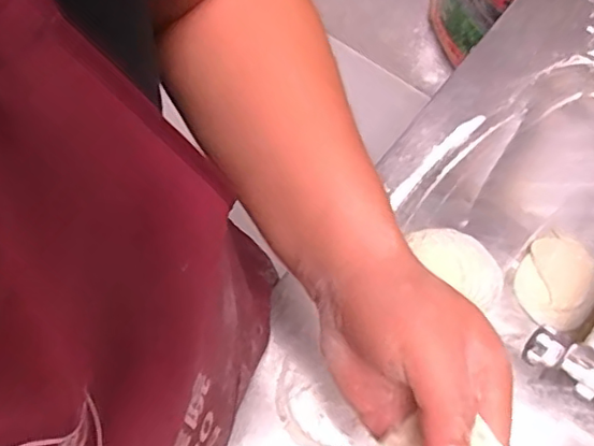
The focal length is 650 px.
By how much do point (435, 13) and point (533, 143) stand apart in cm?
104.4

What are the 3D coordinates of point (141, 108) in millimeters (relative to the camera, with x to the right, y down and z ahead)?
(-56, -42, 235)

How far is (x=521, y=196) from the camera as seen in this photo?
607 mm

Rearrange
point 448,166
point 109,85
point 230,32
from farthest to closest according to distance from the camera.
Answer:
point 448,166, point 230,32, point 109,85

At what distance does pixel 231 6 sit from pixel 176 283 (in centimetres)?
16.7

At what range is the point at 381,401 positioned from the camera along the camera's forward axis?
319mm

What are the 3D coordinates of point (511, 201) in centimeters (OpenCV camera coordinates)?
(20.4, -2.1, 60.8)

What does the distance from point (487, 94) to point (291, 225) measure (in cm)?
39.5

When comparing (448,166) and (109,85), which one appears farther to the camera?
(448,166)

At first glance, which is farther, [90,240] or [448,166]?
[448,166]

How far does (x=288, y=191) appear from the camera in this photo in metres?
0.329

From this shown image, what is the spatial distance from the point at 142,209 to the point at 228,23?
148 millimetres

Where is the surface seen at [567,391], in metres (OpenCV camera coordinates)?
(0.225, 0.139, 0.540)

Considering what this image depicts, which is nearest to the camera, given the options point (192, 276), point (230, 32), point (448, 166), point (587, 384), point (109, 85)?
point (109, 85)

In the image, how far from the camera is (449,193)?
625mm

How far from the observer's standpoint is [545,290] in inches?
22.40

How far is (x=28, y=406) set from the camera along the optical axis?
0.187m

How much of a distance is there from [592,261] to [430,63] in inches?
42.74

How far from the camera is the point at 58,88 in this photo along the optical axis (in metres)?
0.204

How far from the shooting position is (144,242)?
25.2cm

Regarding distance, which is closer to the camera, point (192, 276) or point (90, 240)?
point (90, 240)

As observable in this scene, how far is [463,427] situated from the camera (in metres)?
0.260

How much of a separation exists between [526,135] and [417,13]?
43.33 inches
